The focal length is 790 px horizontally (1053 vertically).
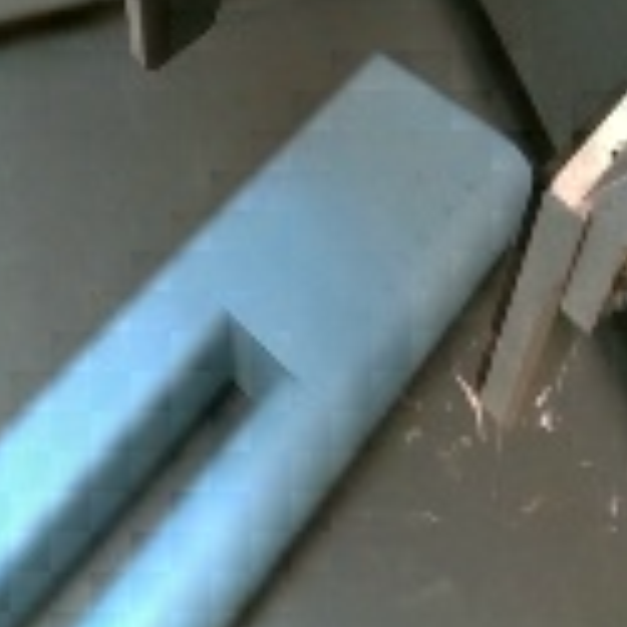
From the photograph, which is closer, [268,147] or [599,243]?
[599,243]

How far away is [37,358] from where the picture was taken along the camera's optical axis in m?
0.19

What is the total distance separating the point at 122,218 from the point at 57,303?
26mm

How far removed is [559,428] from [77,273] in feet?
0.40

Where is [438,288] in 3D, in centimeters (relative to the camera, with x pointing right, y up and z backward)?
(2.8, 0.4, -17.7)

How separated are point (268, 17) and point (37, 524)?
0.15 meters

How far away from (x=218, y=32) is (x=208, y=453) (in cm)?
11.6

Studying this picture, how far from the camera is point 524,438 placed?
0.18m

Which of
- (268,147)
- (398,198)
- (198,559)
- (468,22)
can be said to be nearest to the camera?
(198,559)

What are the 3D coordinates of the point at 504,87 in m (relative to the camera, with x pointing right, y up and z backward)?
(0.056, 0.050, -0.236)

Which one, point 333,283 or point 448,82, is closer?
point 333,283

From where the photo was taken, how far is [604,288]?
10.8 cm

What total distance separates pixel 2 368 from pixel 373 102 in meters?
0.10

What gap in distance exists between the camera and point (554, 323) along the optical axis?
0.384ft

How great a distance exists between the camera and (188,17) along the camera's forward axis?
159 mm

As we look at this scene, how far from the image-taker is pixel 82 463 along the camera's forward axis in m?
0.15

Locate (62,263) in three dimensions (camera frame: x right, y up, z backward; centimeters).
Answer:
(-6.5, 1.0, -20.1)

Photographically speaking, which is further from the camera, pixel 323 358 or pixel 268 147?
pixel 268 147

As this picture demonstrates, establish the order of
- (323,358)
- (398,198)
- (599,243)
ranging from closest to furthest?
1. (599,243)
2. (323,358)
3. (398,198)

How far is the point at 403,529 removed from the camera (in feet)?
0.55

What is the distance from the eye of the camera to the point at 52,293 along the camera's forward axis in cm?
19.6

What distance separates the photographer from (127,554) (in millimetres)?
163

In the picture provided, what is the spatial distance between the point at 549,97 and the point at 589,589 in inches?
4.00
